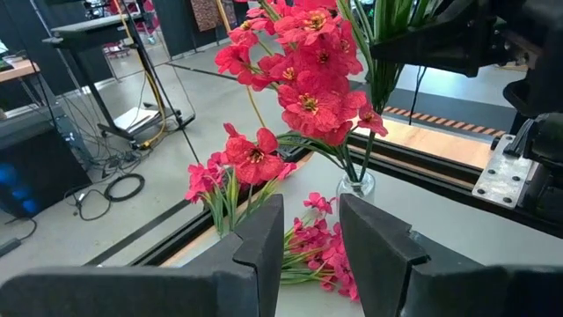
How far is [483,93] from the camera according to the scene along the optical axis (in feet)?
8.109

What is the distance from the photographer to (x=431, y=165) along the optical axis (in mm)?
457

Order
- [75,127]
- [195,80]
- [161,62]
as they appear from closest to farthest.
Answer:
[75,127] → [195,80] → [161,62]

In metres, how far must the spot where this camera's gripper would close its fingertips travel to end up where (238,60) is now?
0.157

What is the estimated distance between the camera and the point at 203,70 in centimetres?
416.2

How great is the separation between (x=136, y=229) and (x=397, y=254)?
75.13 inches

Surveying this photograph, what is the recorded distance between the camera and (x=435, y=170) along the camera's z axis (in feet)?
1.489

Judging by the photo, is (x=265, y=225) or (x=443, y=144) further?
(x=443, y=144)

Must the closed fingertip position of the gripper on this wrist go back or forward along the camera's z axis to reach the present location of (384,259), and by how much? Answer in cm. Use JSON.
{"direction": "back", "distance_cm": 4.1}

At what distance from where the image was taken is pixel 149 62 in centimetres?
271.2

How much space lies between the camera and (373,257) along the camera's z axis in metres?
0.076

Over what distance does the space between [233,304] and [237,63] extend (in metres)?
0.204

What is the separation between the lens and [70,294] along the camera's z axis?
3.6cm

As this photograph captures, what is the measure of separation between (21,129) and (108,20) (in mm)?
1002

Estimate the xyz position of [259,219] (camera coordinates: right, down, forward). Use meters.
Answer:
(-0.007, 0.017, 0.081)

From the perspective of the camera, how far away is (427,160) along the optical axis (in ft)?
1.516

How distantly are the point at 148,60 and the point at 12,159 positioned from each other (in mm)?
1342

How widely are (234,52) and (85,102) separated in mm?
3743

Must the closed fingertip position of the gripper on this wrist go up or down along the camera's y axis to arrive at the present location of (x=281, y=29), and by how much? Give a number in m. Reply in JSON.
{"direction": "up", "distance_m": 0.107}

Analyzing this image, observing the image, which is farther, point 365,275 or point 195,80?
point 195,80

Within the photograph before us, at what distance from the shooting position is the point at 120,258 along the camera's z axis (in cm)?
153.2

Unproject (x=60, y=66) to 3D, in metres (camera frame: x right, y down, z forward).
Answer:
(-2.625, -1.111, 3.308)

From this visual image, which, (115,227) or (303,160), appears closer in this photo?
(303,160)

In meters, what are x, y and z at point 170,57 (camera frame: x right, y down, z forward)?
(-1.822, -1.659, 4.549)

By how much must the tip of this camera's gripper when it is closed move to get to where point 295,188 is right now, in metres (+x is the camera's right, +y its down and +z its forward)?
(0.009, 0.026, 0.361)

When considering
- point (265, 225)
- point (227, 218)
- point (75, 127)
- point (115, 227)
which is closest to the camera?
point (265, 225)

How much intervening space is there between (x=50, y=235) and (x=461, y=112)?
120.17 inches
